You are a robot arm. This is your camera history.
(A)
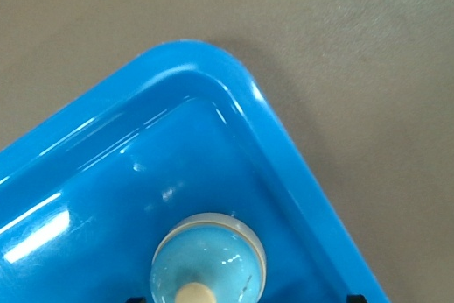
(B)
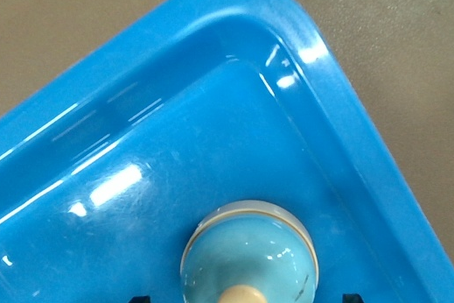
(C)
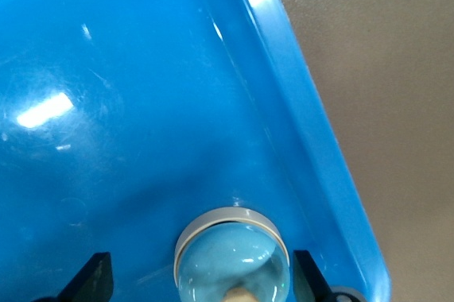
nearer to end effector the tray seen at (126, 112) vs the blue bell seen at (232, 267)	The blue bell.
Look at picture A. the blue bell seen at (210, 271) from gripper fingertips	2 centimeters.
